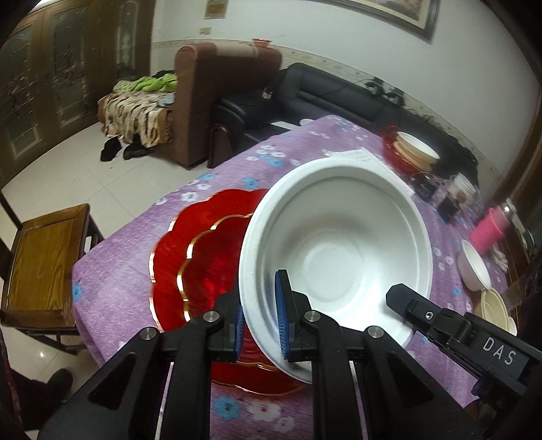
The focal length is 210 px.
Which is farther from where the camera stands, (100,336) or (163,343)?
(100,336)

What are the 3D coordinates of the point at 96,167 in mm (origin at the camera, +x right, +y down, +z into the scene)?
(-1395, -460, 1323)

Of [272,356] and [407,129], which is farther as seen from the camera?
[407,129]

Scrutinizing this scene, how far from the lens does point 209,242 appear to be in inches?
7.89

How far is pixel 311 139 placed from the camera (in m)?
0.452

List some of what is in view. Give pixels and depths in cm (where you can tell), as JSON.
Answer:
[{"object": "small white bowl", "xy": [473, 266]}, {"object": "large white foam bowl", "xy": [339, 250], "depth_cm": 14.4}, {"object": "cream bowl", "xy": [495, 310]}, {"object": "wooden chair", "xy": [37, 261]}, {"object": "pink-sleeved bottle", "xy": [490, 230]}]

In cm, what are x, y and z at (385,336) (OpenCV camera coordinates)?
(4.7, 4.4, 6.0)

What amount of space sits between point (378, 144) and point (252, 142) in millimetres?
793

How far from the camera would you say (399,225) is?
0.410 ft

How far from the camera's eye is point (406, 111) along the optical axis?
1.128 metres

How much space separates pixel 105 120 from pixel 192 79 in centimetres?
141.1

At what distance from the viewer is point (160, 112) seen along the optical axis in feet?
3.996

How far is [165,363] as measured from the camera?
6.2cm

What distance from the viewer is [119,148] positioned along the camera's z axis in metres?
1.500

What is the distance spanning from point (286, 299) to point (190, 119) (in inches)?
52.97

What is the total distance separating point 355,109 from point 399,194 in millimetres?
1477

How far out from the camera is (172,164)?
1.469 meters

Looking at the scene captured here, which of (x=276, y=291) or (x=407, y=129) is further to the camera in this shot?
(x=407, y=129)
